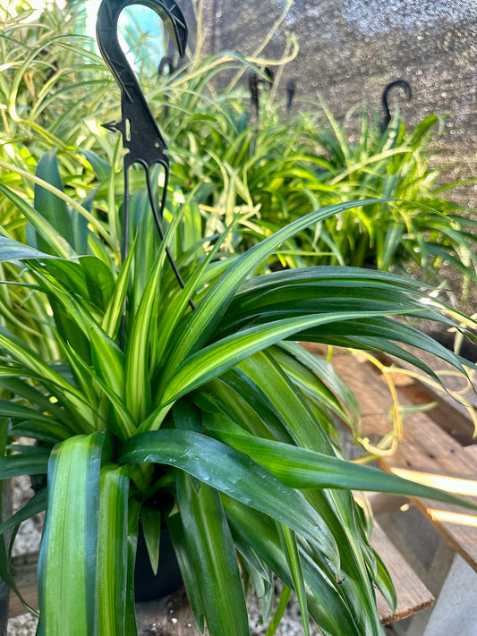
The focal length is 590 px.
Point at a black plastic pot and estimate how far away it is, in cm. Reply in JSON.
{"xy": [164, 573], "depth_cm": 49.9}
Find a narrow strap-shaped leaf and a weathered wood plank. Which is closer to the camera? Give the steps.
Narrow strap-shaped leaf: at (241, 351), depth ≈ 36.0 cm
Weathered wood plank: at (401, 581), depth ≈ 56.5 cm
Compare the depths: 36.0 < 56.5
Answer: narrow strap-shaped leaf
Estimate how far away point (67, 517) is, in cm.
32.0
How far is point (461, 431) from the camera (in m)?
0.735
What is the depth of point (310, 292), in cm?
43.1
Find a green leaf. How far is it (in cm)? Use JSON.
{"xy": [231, 479], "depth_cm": 32.5}
